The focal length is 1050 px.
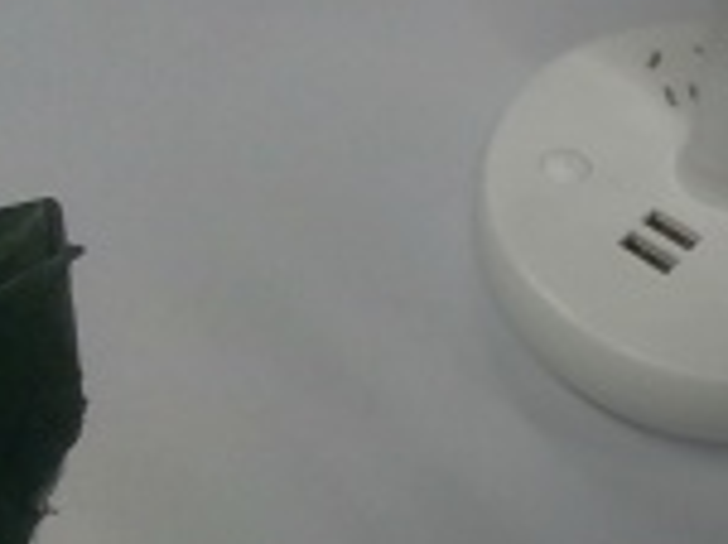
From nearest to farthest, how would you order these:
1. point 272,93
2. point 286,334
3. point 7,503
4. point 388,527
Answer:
point 7,503, point 388,527, point 286,334, point 272,93

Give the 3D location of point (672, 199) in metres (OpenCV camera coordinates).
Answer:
(0.071, -0.017, 0.234)

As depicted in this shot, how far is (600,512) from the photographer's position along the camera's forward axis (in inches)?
8.73

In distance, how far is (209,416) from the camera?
0.809 ft

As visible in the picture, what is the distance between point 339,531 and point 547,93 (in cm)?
11.6

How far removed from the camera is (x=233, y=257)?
27.4 centimetres

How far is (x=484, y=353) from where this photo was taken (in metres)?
0.249

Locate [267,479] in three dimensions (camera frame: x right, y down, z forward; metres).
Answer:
(-0.020, 0.045, 0.236)

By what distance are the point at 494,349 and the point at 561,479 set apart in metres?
0.036

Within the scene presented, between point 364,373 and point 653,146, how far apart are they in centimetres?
8.7

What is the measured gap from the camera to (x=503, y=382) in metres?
0.244

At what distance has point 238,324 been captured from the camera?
261mm

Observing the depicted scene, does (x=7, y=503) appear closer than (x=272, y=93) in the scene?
Yes

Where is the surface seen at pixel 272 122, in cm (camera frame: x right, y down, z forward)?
(-2.6, -4.3, 30.3)

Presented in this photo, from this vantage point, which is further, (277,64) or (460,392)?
(277,64)

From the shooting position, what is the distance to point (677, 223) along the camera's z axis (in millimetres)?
229

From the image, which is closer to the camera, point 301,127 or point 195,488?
point 195,488

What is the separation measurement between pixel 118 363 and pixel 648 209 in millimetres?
130

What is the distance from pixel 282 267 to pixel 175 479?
0.060 m

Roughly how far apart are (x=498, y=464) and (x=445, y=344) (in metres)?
0.033

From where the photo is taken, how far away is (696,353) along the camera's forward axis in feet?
0.687

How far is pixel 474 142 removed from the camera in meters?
0.290

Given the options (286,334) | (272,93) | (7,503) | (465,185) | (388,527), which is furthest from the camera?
(272,93)
